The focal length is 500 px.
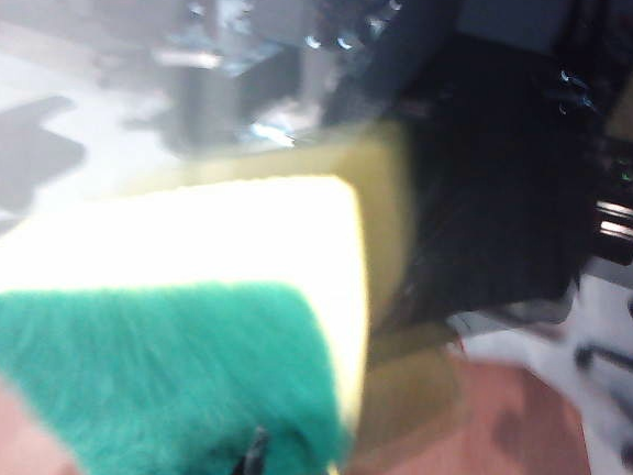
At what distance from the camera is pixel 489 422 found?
626mm

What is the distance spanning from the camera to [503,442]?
1.984 ft

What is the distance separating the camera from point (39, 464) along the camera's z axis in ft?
1.650

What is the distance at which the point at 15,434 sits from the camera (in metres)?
0.522

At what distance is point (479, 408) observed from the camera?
64.1cm

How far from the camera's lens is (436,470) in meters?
0.563

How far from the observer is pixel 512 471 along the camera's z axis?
576mm

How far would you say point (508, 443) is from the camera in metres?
0.604

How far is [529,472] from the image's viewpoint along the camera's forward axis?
0.578 m
